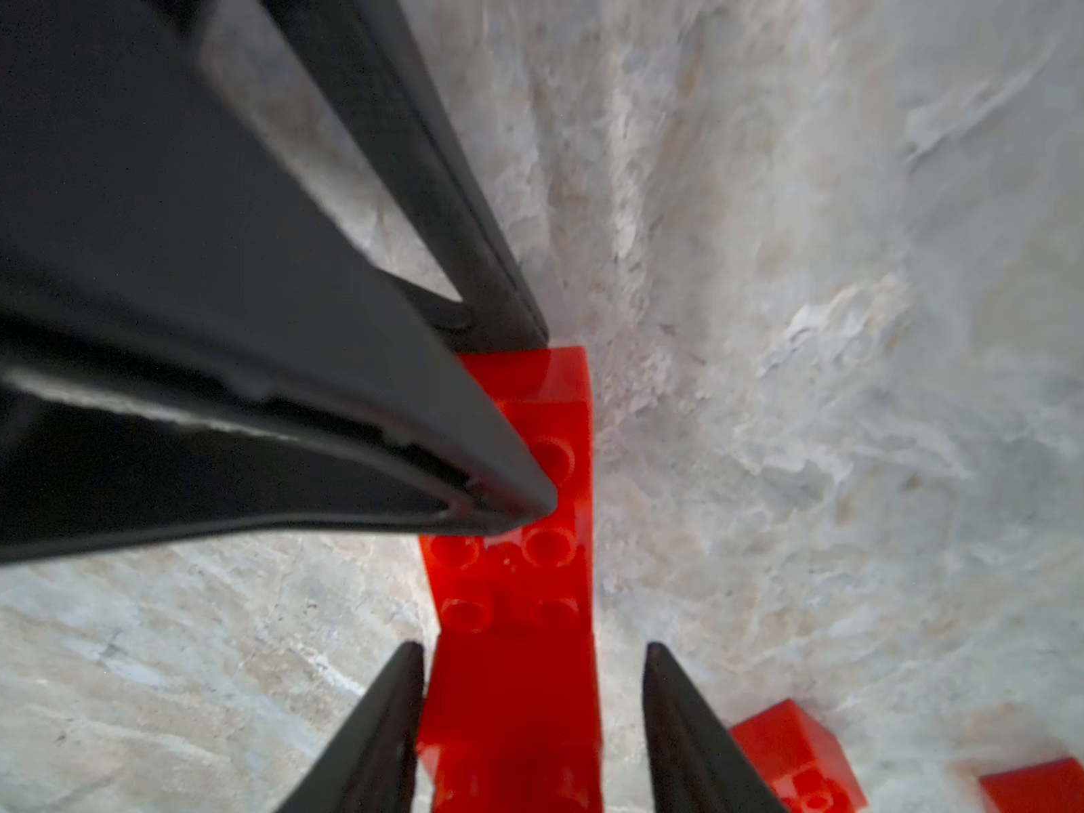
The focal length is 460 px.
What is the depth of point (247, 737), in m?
0.18
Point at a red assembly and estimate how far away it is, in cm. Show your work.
Location: (517, 563)
Edges: (429, 583), (592, 580)
Size in the image = sqrt((592 - 429)^2 + (583 - 580)^2) = 163 px
True size: about 2.9 cm
Distance from the camera = focal length * true size / size in the image = 460 * 2.9 / 163 = 8.2 cm
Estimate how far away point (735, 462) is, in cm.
11.8
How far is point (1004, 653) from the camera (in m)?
0.14
